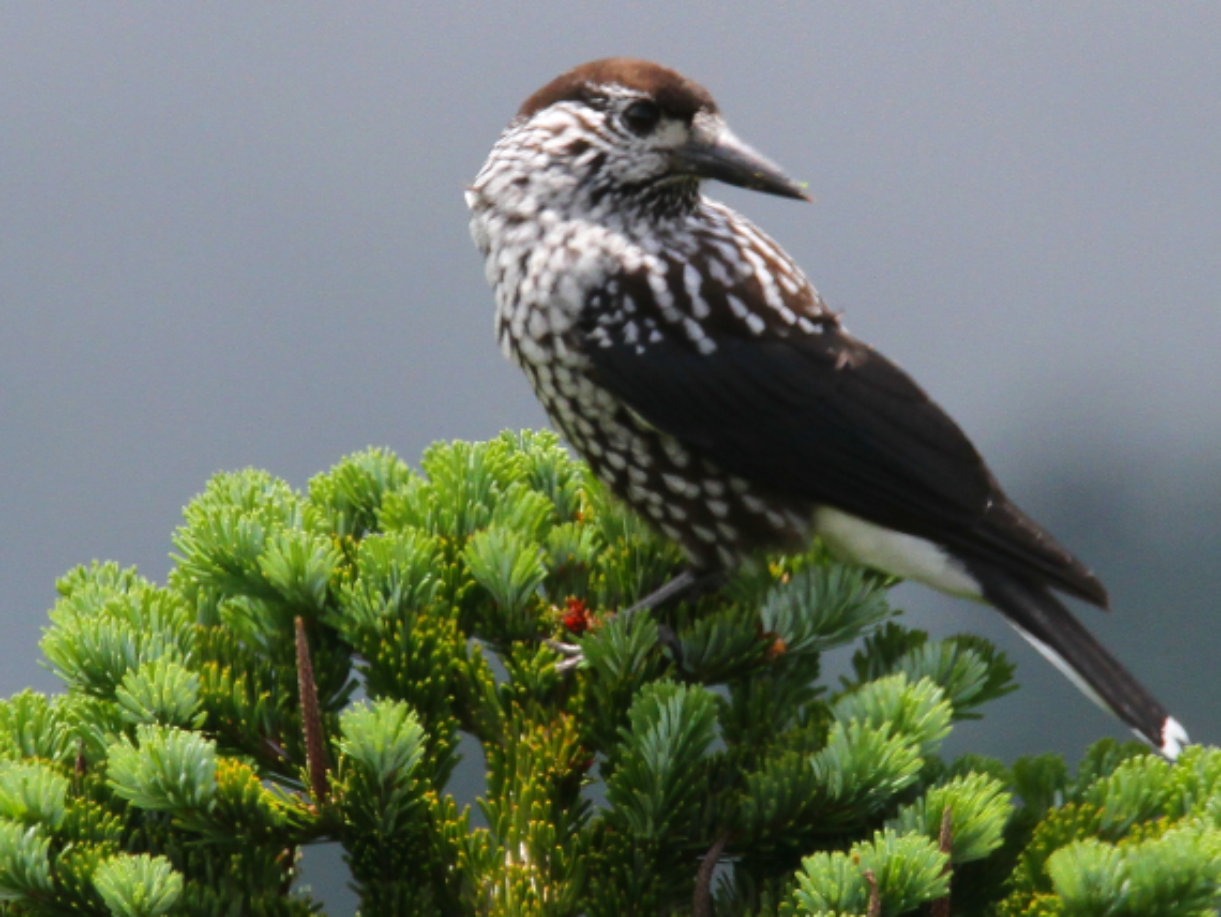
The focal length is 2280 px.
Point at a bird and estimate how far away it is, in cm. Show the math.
Pixel: (742, 373)
Edges: (498, 142), (1179, 753)
Span in the image = √((1179 − 498)² + (753 − 142)²) = 915 px
Actual span ≈ 28.0 cm
Depth = focal length × actual span / span in the image = 2280 × 28.0 / 915 = 69.8 cm
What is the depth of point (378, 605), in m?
0.57
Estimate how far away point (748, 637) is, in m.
0.59
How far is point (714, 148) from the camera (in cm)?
71.8
